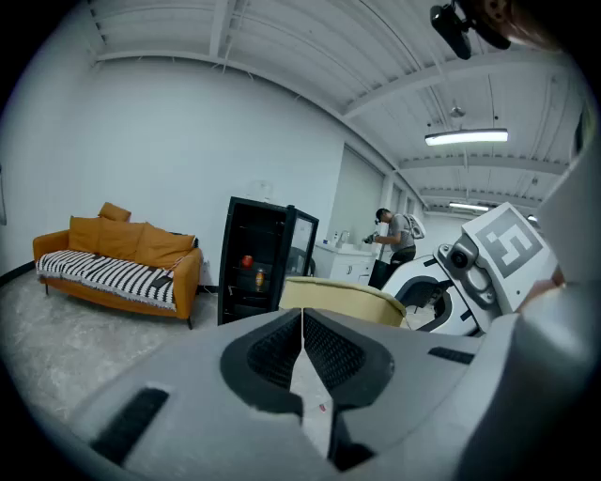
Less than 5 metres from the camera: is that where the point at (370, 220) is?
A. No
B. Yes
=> B
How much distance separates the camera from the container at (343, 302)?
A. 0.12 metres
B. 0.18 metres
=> A
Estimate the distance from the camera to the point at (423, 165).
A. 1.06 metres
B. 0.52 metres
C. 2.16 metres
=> C
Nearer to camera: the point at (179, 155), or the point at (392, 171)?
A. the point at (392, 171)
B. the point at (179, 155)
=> B
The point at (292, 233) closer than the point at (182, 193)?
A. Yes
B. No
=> A
